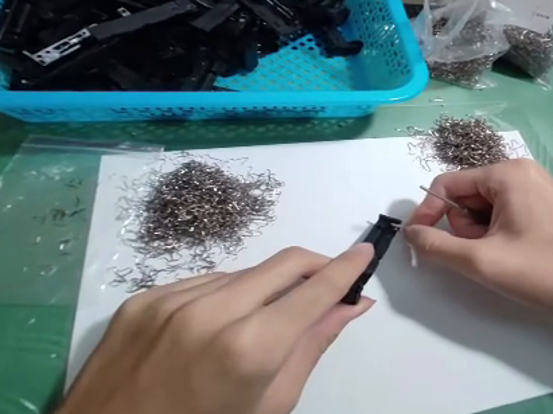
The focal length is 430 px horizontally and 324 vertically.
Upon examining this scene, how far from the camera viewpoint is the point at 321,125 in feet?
0.998

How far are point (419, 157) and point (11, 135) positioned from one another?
258 mm

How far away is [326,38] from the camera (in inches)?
12.91

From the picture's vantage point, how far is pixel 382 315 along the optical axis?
25.9cm

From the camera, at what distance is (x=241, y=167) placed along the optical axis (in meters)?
0.290

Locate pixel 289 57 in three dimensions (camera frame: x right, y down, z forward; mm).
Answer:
(7, -157, 327)

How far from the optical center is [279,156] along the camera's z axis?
0.293 metres

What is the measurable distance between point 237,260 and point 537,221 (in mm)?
164

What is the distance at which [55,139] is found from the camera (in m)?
0.292

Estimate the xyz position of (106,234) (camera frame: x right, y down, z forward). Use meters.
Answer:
(-0.089, 0.016, 0.273)

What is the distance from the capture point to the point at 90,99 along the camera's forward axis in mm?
274

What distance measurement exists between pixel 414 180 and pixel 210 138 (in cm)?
14.4

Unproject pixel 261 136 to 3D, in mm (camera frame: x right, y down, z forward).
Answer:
(-10, -64, 301)

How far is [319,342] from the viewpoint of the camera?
8.77 inches

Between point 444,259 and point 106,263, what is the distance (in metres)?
0.176

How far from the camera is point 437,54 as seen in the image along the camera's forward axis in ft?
1.018
